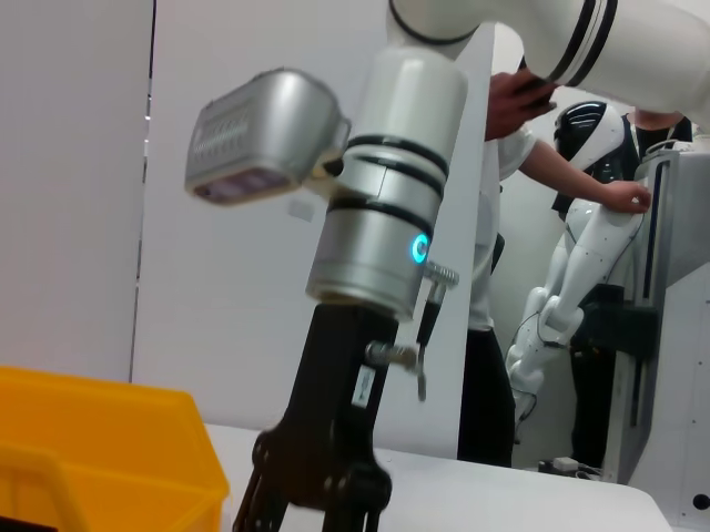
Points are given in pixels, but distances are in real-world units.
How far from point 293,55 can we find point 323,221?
19.6 cm

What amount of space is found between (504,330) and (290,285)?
179.9cm

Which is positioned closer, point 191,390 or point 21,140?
point 21,140

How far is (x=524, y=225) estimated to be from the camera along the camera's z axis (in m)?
2.440

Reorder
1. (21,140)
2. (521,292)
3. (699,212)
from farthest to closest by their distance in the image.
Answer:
1. (521,292)
2. (699,212)
3. (21,140)

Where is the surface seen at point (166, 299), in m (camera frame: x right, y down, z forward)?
(-0.221, 0.038, 0.831)

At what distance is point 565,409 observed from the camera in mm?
2225

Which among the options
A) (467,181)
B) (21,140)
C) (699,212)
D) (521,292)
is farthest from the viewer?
(521,292)

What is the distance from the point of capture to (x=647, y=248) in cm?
190.0

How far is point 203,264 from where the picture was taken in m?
0.820

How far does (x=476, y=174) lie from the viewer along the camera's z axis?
29.99 inches

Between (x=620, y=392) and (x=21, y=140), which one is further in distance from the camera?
(x=620, y=392)

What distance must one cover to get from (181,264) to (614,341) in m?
1.405

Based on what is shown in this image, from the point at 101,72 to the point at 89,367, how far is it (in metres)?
0.324

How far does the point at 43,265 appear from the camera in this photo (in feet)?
2.194

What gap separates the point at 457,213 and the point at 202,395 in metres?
0.377

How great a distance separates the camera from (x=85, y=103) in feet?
2.341

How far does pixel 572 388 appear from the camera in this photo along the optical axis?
2215mm

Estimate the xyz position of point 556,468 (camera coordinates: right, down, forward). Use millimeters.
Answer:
(643, 615, 2101)

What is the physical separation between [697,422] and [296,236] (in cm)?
152.4

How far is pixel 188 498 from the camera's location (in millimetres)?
448

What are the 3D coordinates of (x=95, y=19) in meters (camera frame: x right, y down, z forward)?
(-0.265, -0.264, 0.719)
